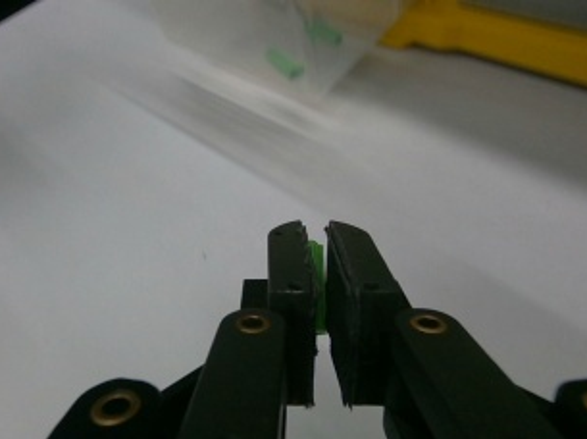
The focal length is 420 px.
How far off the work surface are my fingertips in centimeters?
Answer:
5.1 centimeters
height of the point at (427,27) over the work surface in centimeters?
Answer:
1.9 centimeters
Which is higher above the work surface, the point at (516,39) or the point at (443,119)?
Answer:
the point at (516,39)
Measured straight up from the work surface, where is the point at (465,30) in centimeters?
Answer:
2.0 centimeters
